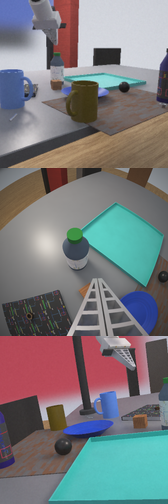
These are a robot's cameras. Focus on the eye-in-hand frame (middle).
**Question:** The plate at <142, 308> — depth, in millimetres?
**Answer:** It's 228mm away.

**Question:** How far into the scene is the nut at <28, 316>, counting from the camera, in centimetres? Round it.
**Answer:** The depth is 20cm.

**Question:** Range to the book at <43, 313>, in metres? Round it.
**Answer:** It's roughly 0.22m from the lens.

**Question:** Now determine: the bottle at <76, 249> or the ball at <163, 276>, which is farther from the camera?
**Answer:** The ball lies farther out.

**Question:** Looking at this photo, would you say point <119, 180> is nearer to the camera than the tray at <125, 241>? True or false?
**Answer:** False

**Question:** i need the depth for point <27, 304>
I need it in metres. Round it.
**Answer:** The camera is 0.22m from point <27, 304>.

